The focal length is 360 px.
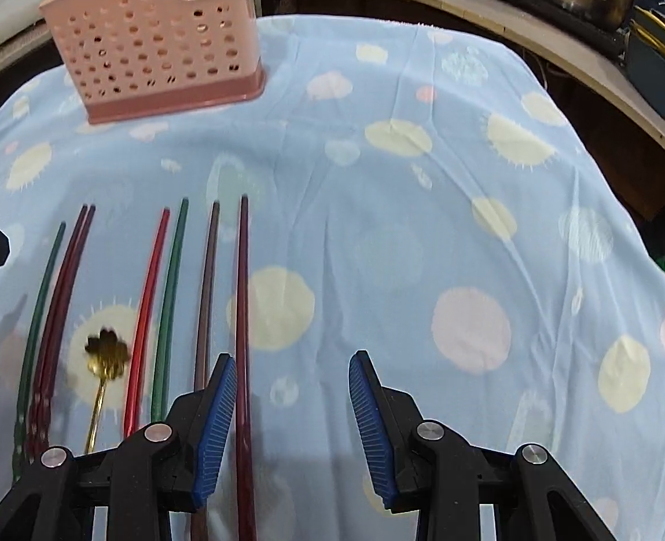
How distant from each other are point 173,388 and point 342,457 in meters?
0.088

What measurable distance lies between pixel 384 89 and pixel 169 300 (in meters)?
0.255

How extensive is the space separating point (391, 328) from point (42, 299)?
0.725 feet

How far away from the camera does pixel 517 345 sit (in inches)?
6.87

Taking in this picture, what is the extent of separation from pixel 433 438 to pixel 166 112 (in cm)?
32.7

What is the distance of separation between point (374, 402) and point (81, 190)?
0.890ft

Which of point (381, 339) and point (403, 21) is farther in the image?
point (403, 21)

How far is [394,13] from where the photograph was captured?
0.586m

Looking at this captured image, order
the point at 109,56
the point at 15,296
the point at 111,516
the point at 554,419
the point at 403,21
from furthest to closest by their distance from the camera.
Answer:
the point at 403,21 > the point at 109,56 > the point at 15,296 > the point at 554,419 > the point at 111,516

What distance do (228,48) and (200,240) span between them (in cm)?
16.9

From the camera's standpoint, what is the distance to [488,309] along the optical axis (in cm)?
18.5

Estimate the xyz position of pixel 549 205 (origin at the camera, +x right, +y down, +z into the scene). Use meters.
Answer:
(0.160, -0.047, 0.225)

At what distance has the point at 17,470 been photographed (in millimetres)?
118

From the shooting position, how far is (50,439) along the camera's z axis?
13.4 cm

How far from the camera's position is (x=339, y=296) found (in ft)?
0.620

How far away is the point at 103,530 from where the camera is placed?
0.113 m

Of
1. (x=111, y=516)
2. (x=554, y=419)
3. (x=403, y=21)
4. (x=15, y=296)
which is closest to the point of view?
(x=111, y=516)

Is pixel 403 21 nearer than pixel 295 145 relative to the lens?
No

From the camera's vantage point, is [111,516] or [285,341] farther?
[285,341]

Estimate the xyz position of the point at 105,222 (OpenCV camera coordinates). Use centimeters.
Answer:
(-15.9, -3.5, 21.5)

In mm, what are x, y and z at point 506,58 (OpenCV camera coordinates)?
(207, -241, 326)

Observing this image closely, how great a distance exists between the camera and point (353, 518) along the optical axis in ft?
0.425

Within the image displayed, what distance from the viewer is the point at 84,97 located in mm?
261
